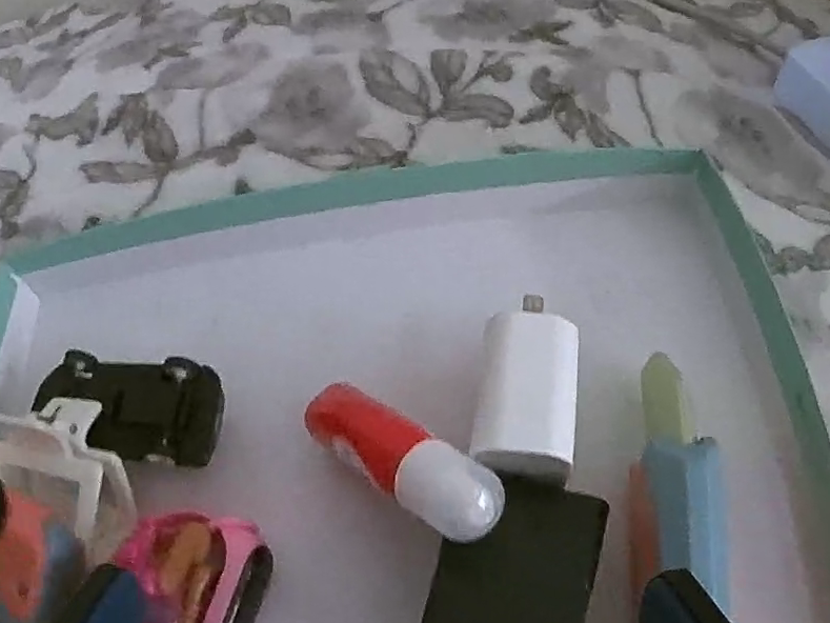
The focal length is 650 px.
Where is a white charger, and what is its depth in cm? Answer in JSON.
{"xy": [529, 393], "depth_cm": 16.8}
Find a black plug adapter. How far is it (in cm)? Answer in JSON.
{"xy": [518, 581], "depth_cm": 15.3}
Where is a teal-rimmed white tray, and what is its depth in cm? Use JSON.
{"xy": [743, 234], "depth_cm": 20.2}
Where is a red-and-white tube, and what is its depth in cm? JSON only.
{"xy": [398, 467], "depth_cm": 16.3}
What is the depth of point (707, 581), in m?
0.140
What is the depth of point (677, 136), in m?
0.263
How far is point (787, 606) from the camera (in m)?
0.169
